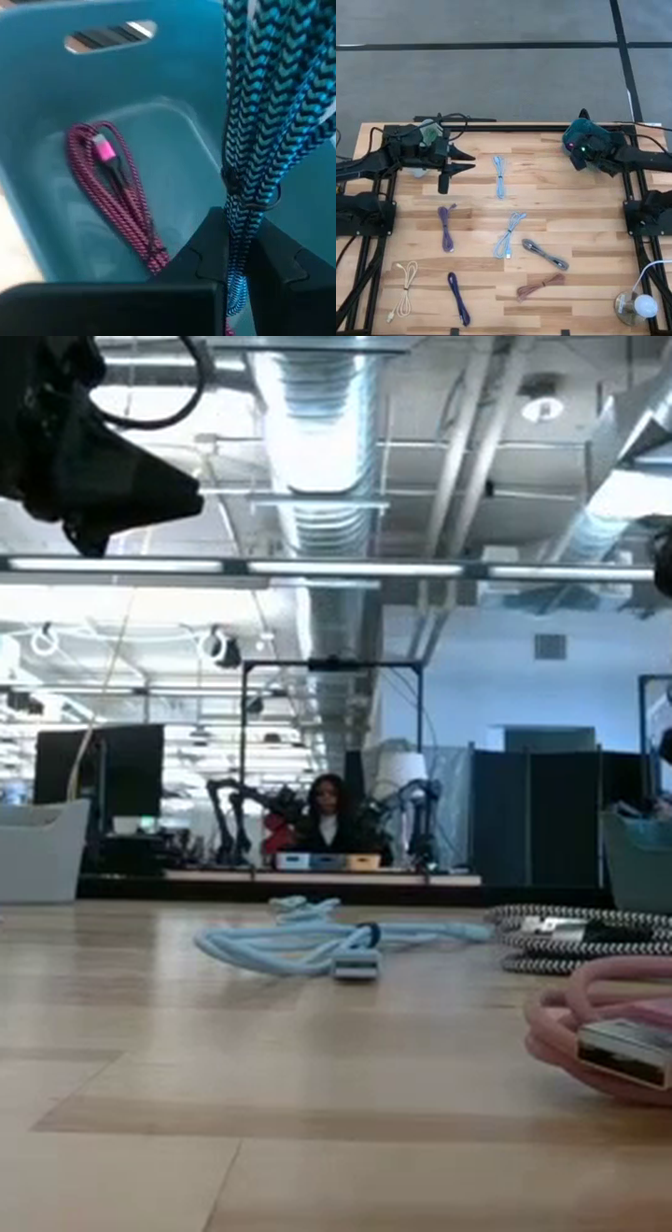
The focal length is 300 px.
Question: What's the camera's distance to point x=40, y=33?
A. 5.2 inches
B. 9.6 inches
Answer: A.

Question: distance camera point x=94, y=180
A. 3.6 inches
B. 7.2 inches
C. 14.5 inches
Answer: B.

Question: Find the depth of point x=195, y=82.
A. 17.2 inches
B. 11.9 inches
C. 25.0 inches
D. 8.2 inches
Answer: D.

Question: What distance is point x=122, y=70 from the camera at?
A. 14.1 inches
B. 7.1 inches
Answer: B.

